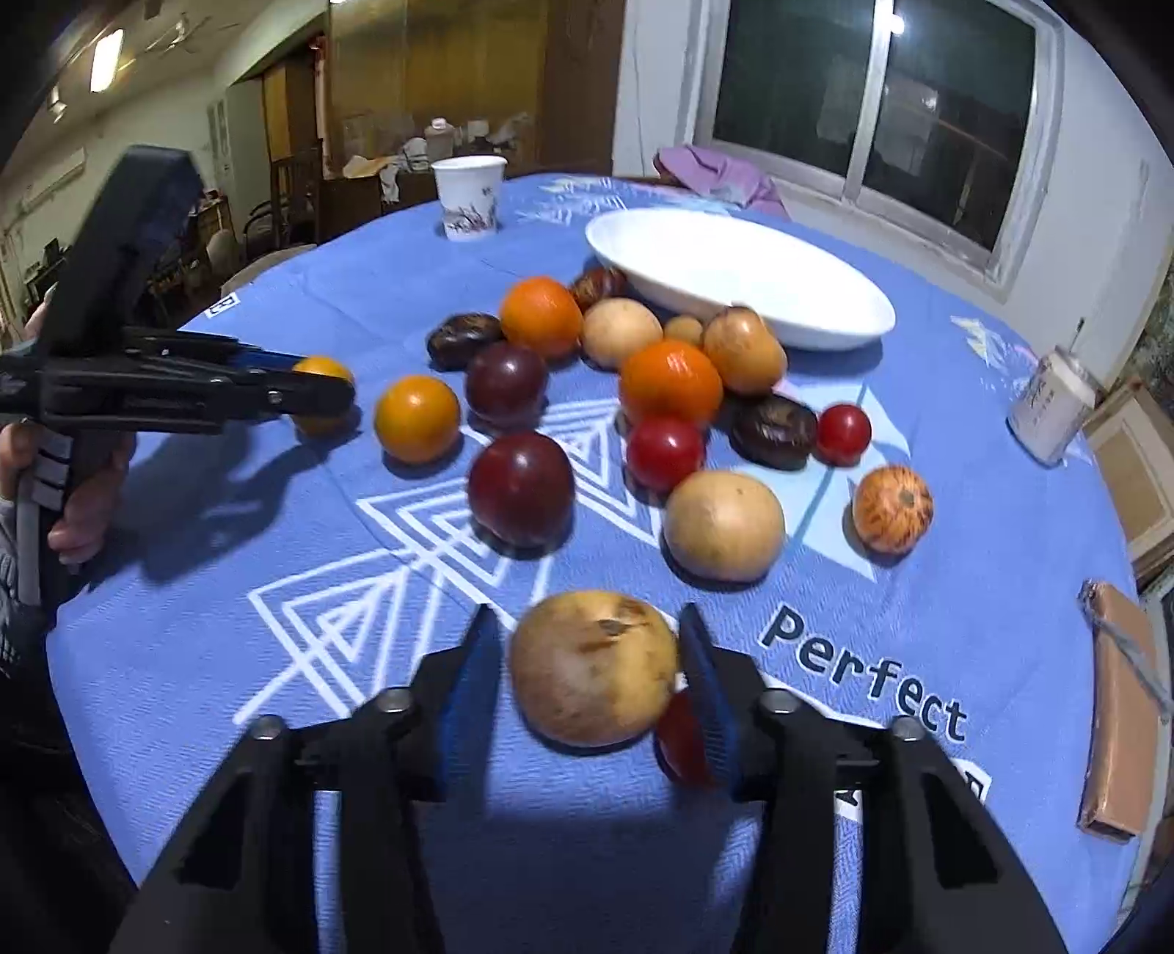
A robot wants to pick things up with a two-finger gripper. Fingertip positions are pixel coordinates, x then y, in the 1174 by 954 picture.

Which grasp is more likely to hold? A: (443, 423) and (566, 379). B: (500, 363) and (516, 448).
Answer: B

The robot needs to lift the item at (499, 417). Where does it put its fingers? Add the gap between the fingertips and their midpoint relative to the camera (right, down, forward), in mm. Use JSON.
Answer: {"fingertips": [[432, 387], [587, 421]], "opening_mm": 80, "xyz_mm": [-39, -45, 202]}

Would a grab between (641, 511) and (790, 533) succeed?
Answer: Yes

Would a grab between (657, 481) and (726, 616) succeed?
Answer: No

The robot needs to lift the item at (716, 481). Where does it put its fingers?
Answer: [[613, 529], [811, 542]]

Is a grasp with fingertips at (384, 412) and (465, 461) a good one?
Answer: Yes

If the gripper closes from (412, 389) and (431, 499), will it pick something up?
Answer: Yes

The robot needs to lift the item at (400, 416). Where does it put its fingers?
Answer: [[340, 441], [507, 437]]

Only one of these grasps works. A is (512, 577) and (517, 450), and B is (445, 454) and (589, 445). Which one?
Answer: A

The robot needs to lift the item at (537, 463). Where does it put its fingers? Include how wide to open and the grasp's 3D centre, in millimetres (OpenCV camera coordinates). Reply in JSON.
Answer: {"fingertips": [[441, 513], [602, 500]], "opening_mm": 59, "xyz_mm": [-25, 2, 163]}

